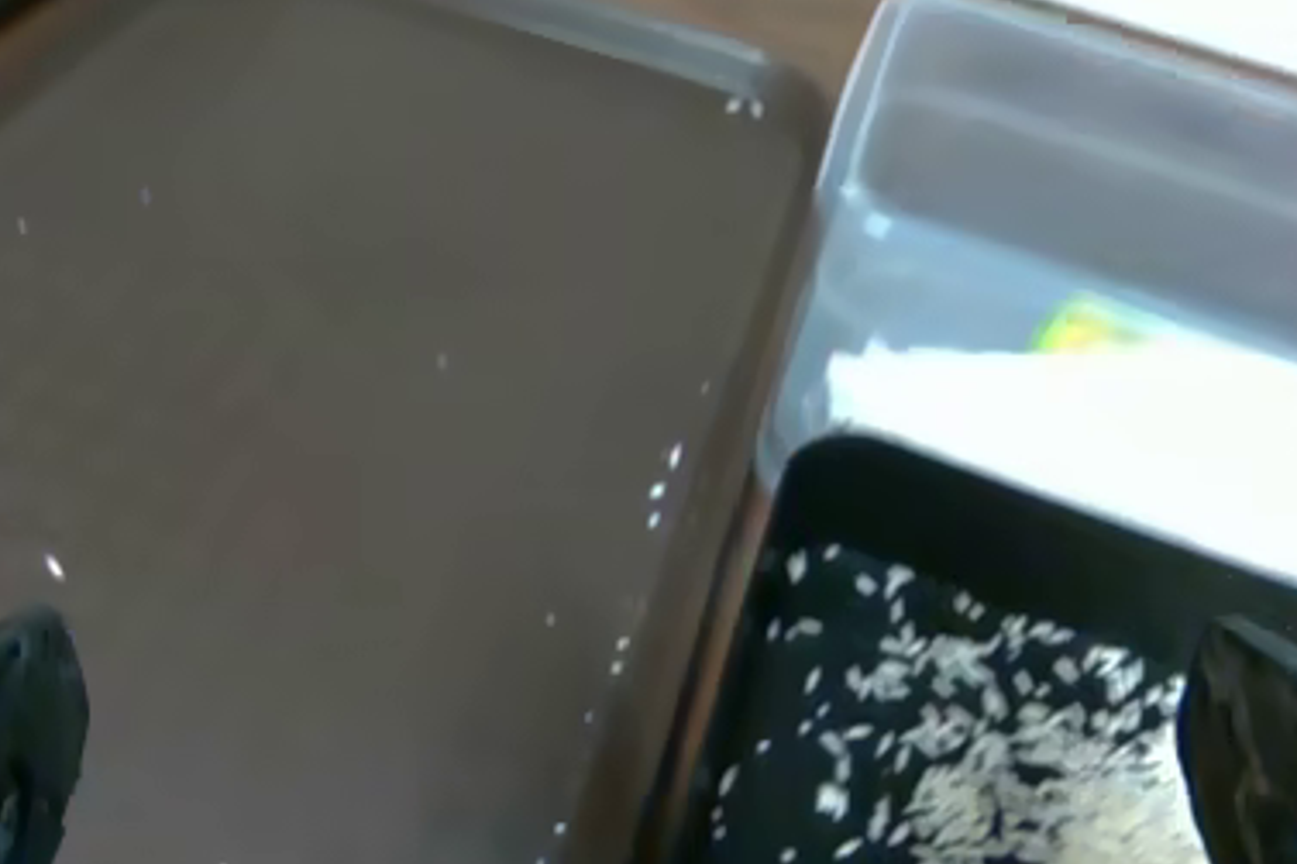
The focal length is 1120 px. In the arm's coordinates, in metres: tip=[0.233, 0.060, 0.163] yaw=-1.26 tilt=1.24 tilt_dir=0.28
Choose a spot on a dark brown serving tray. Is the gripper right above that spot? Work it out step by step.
Dark brown serving tray: pixel (270, 349)
Where the gripper would land: below the image
Offset right in the image ~ -0.091 m
Offset up in the image ~ 0.191 m
Image right, in the arm's axes = (cos(yaw), sin(yaw)) = (cos(-1.26), sin(-1.26)) = (0.306, -0.952)
Image up, in the arm's axes = (-sin(yaw), cos(yaw)) = (0.952, 0.306)
Move = offset right * image right + offset up * image up = -0.091 * (0.306, -0.952) + 0.191 * (0.952, 0.306) = (0.154, 0.145) m
New position = tip + move = (0.233, 0.060) + (0.154, 0.145) = (0.387, 0.205) m
Length of the move = sqrt(0.154**2 + 0.145**2) = 0.212 m
Lined up (within 0.02 m)? 0.212 >= 0.02, so no
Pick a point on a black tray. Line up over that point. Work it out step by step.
Black tray: pixel (875, 507)
Where the gripper would land: below the image
Offset right in the image ~ 0.085 m
Offset up in the image ~ 0.142 m
Image right, in the arm's axes = (cos(yaw), sin(yaw)) = (cos(-1.26), sin(-1.26)) = (0.306, -0.952)
Image up, in the arm's axes = (-sin(yaw), cos(yaw)) = (0.952, 0.306)
Move = offset right * image right + offset up * image up = 0.085 * (0.306, -0.952) + 0.142 * (0.952, 0.306) = (0.161, -0.037) m
New position = tip + move = (0.233, 0.060) + (0.161, -0.037) = (0.394, 0.023) m
Length of the move = sqrt(0.161**2 + (-0.037)**2) = 0.165 m
Lined up before moving (within 0.02 m)? 0.165 >= 0.02, so no
